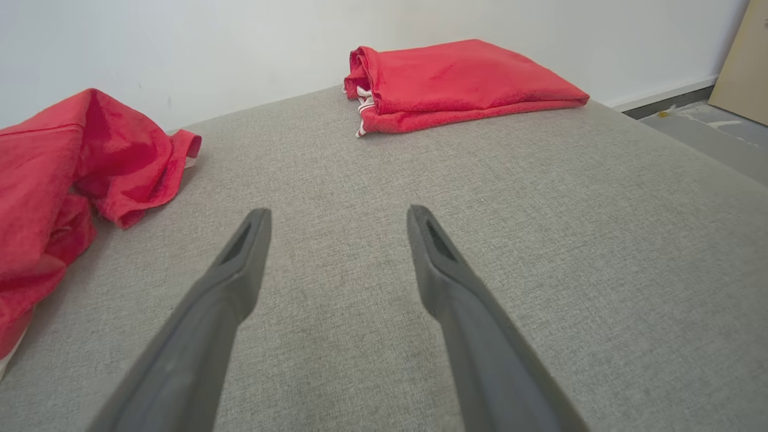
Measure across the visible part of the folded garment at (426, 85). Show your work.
True span ≈ 21.9 cm
Edges: (345, 92), (557, 74)
Span in the image = √((557 − 345)² + (92 − 74)²) = 213 px
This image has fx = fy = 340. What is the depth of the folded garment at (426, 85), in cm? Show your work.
Distance from the camera = focal length × true span ÷ span in the image = 340 × 21.9 ÷ 213 = 35.0 cm
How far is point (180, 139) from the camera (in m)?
0.306
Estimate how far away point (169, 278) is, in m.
0.216
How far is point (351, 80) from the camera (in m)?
0.381
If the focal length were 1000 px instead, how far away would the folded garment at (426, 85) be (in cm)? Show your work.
Distance from the camera = focal length × true span ÷ span in the image = 1000 × 21.9 ÷ 213 = 102.8 cm
